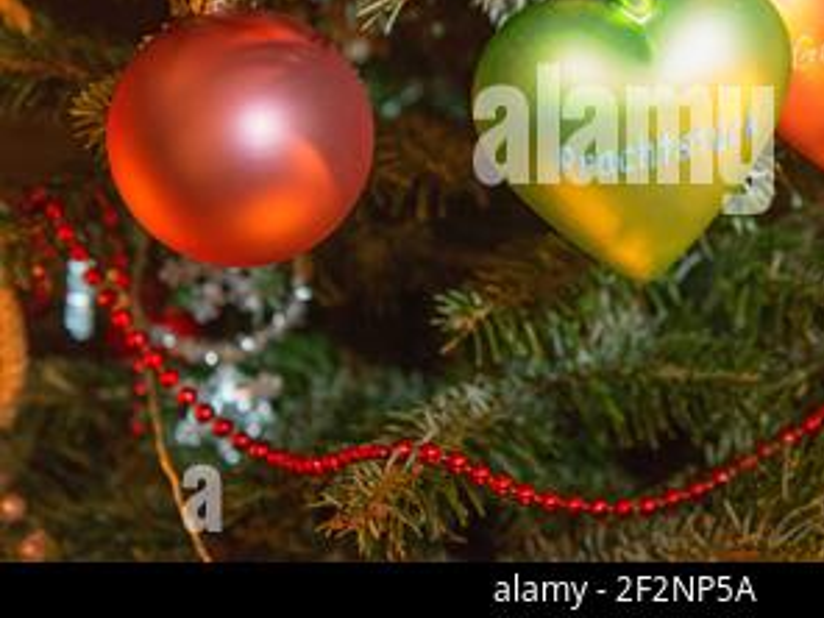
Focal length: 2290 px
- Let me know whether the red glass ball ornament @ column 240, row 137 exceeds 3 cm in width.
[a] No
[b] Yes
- b
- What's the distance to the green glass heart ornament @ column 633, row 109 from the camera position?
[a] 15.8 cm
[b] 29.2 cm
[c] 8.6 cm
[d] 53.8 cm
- d
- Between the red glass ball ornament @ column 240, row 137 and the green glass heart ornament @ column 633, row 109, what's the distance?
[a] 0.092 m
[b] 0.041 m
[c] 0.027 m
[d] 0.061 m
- a
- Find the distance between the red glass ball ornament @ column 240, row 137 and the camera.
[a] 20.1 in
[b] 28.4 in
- a
